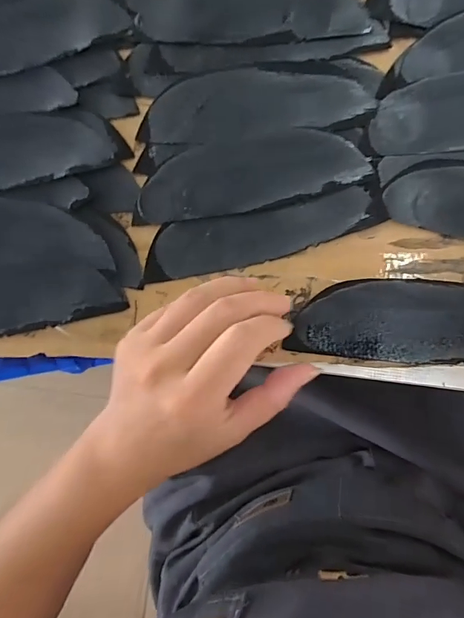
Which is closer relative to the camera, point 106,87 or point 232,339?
point 232,339

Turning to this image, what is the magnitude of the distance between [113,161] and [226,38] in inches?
4.19

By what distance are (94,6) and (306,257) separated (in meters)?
0.213

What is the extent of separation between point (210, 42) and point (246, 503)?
1.265 feet

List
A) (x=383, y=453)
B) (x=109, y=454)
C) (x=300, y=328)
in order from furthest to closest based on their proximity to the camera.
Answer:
(x=383, y=453) → (x=300, y=328) → (x=109, y=454)

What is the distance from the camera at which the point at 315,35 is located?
0.877 ft

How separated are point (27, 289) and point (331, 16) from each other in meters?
0.256

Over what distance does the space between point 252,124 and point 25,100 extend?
0.146 metres

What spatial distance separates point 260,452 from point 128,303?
22.1cm

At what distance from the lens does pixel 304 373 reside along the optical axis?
230 millimetres

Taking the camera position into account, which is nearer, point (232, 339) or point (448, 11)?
point (232, 339)

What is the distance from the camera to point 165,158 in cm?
28.1

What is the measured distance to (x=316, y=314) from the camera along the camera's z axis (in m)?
0.262

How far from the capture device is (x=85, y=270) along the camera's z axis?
0.281 metres

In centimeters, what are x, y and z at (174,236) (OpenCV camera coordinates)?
(-3.5, -4.6, 27.6)

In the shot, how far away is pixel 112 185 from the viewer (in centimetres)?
28.5

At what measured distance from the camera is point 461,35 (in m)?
0.252

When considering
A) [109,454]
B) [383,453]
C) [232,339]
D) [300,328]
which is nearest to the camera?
[232,339]

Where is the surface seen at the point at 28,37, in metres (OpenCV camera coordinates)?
(-0.129, -0.175, 0.290)

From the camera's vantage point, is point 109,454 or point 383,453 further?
point 383,453

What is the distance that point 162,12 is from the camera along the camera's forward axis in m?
0.280

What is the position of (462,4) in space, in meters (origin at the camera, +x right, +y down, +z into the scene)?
(0.141, -0.186, 0.251)

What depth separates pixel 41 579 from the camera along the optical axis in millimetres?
277
